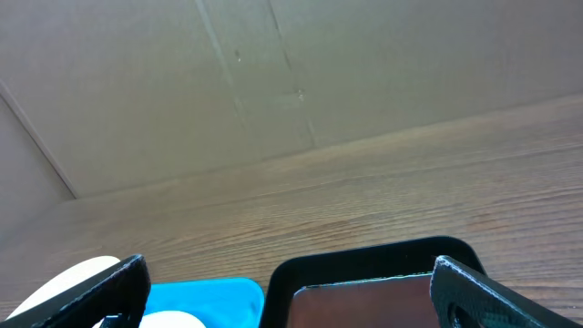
Input: From the camera's point of view, which is nearer: pixel (531, 162) or pixel (241, 172)? Tell me briefly.
Output: For pixel (531, 162) versus pixel (241, 172), closer to the camera is pixel (531, 162).
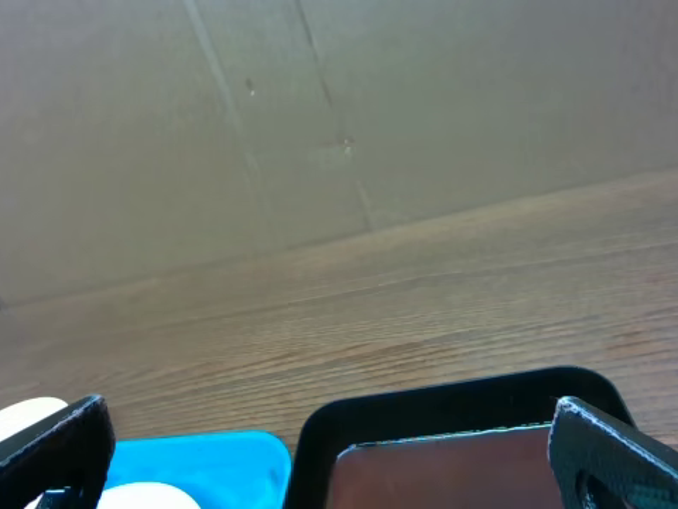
Input: From the camera's point of view, which is nearer: pixel (612, 489) or pixel (382, 96)? Tell me briefly.
Output: For pixel (612, 489) versus pixel (382, 96), closer to the camera is pixel (612, 489).
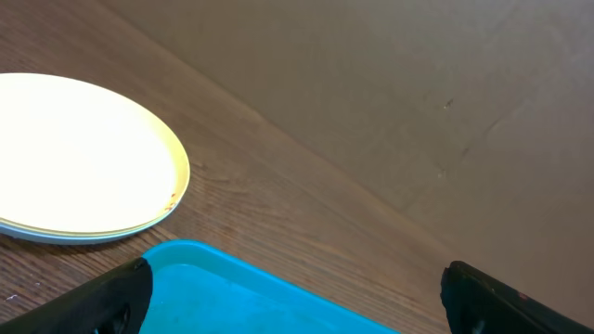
Input: From the camera's point of view, which is nearer: pixel (498, 253) or pixel (216, 137)? Tell me briefly.
Output: For pixel (498, 253) versus pixel (216, 137), closer to the camera is pixel (216, 137).
